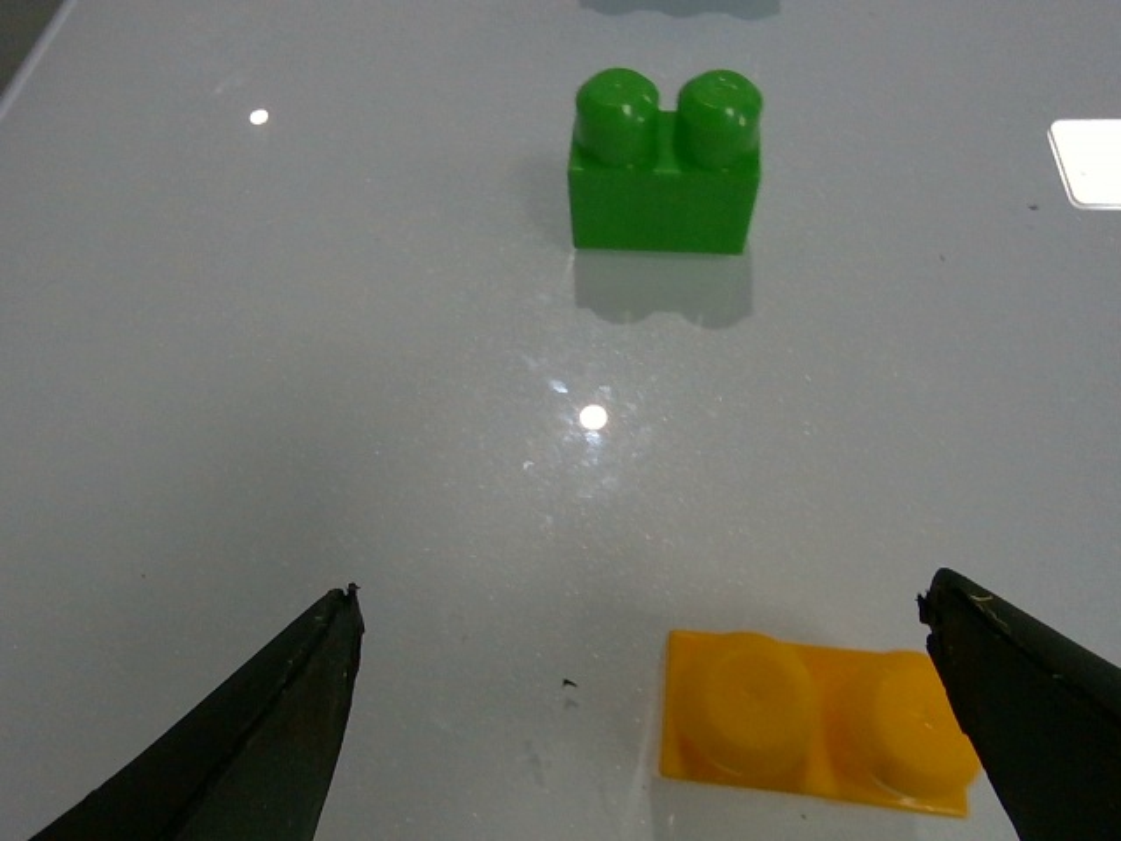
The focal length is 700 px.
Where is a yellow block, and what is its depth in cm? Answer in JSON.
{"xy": [813, 720], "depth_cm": 14.1}
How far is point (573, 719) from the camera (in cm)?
18.9
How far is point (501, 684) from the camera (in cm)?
19.4
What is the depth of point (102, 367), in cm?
25.3
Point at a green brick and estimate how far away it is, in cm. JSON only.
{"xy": [666, 163], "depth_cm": 22.3}
